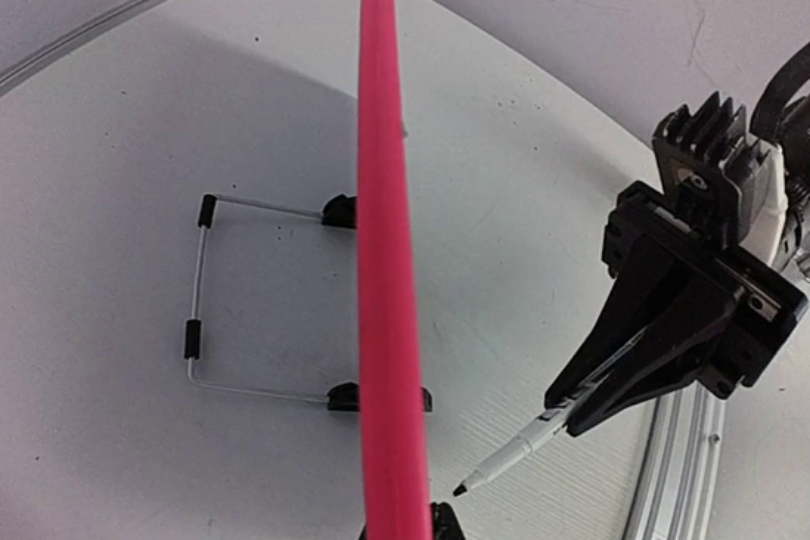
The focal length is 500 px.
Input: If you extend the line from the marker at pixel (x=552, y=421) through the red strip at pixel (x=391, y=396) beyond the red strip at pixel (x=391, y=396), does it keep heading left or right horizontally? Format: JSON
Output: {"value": "left"}
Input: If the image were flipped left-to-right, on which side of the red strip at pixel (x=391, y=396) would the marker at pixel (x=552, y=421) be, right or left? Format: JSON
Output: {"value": "left"}
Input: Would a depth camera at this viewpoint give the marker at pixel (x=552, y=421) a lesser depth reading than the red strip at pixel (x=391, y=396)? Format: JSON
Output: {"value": "no"}
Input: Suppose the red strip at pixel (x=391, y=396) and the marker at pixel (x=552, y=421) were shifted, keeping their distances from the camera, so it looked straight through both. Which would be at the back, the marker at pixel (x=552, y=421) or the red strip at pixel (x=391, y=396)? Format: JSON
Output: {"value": "the marker"}
